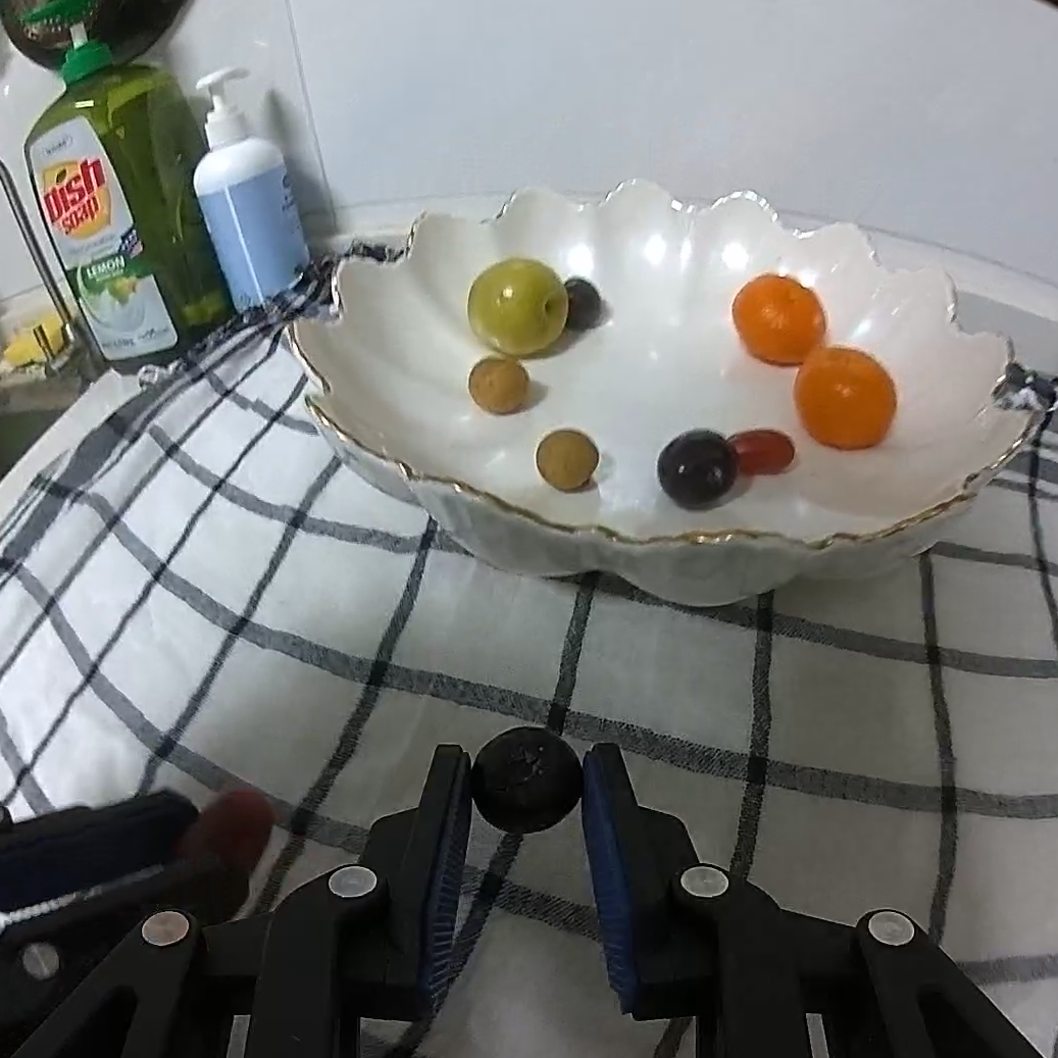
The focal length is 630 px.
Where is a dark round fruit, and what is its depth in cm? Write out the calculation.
Position in the image: (524, 777)
Endpoints: (510, 730), (543, 829)
Size in pixels = sqrt((543 - 510)^2 + (829 - 730)^2) = 104 px
Physical size ≈ 2.1 cm
Depth = focal length * physical size / size in pixels = 630 * 2.1 / 104 = 12.7 cm
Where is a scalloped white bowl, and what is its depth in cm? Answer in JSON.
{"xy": [905, 301], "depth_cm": 23.4}
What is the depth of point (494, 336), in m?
0.281
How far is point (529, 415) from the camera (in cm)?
26.6
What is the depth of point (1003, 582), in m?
0.197
